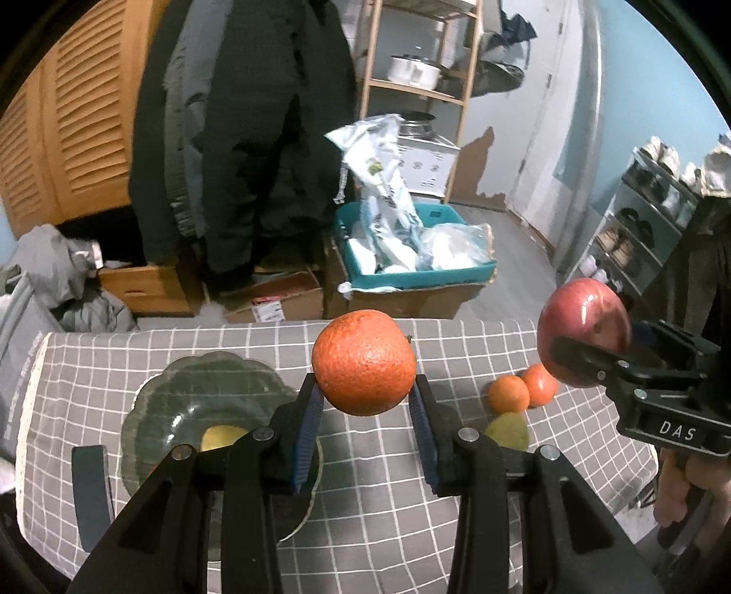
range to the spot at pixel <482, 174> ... 61.7in
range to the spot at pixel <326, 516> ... 9.0in
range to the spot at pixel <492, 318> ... 39.8in
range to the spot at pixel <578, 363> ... 4.4in
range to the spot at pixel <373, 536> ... 8.2in
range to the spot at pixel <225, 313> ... 29.2in
